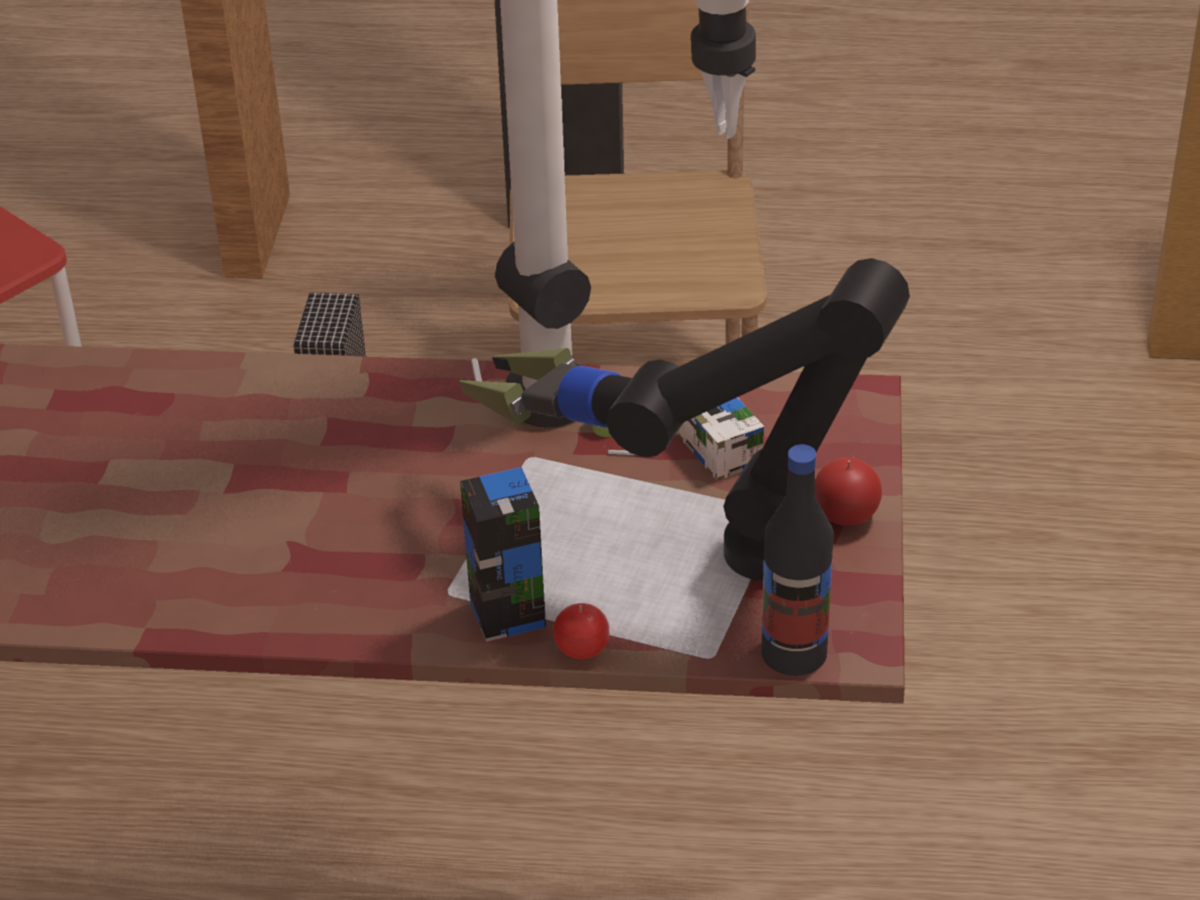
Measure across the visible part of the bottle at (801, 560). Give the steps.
Actual size ≈ 7.4 cm
Opposite edges: (764, 558), (831, 562)
Apparent size = √((831 - 764)² + (562 - 558)²) = 67 px
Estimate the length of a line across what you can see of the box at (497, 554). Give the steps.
Actual size ≈ 8.8 cm
Opposite edges: (466, 557), (541, 551)
Apparent size = √((541 - 466)² + (557 - 551)²) = 75 px
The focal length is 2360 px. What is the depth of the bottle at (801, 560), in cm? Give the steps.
Depth = focal length · actual size / apparent size = 2360 · 7.4 / 67 = 260.7 cm
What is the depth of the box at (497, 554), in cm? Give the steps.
Depth = focal length · actual size / apparent size = 2360 · 8.8 / 75 = 276.9 cm
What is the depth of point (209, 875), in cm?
366.6
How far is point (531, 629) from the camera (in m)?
2.756
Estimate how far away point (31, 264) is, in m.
4.133
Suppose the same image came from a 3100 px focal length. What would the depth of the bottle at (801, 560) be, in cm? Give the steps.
Depth = focal length · actual size / apparent size = 3100 · 7.4 / 67 = 342.4 cm
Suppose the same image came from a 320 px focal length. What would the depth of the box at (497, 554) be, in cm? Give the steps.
Depth = focal length · actual size / apparent size = 320 · 8.8 / 75 = 37.5 cm
